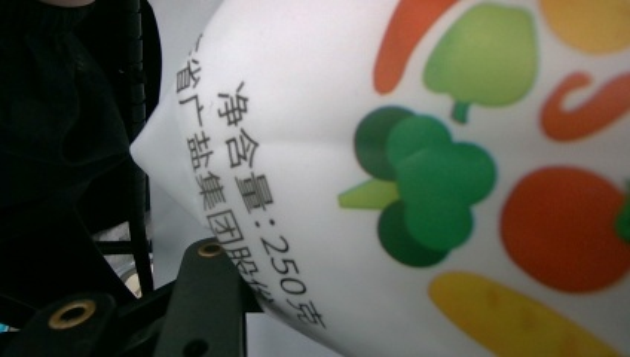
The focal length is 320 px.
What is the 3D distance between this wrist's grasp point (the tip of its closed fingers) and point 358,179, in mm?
58

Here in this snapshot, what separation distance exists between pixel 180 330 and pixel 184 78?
5.3 cm

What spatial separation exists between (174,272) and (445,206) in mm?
203

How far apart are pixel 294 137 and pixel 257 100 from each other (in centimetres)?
1.1

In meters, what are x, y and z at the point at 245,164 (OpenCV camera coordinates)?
(-0.014, -0.003, 0.066)

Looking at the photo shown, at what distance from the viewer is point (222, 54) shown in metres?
0.07

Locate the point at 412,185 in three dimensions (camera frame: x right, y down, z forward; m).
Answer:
(0.016, 0.001, 0.051)

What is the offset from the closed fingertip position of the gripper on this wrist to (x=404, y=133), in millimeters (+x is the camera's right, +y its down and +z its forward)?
(5, -15, -63)

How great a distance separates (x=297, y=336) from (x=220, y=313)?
92mm

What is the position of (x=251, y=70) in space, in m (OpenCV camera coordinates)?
(-0.012, -0.021, 0.062)

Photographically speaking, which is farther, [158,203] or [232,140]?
[158,203]

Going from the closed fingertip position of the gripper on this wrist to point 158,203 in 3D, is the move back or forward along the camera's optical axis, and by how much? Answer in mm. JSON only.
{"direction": "forward", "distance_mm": 153}

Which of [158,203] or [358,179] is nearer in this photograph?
[358,179]

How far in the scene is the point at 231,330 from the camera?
6.3cm

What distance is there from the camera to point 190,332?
0.06 metres

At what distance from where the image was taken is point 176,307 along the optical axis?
0.227 feet

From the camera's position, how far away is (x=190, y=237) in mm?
223

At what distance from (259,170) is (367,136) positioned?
0.076 ft

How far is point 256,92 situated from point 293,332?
12.4 cm

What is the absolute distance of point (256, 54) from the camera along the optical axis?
0.06 meters

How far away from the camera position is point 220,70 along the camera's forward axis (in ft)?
0.22

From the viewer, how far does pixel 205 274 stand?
0.08 m

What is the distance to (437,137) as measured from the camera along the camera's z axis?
0.05 meters

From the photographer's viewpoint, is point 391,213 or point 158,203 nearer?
point 391,213
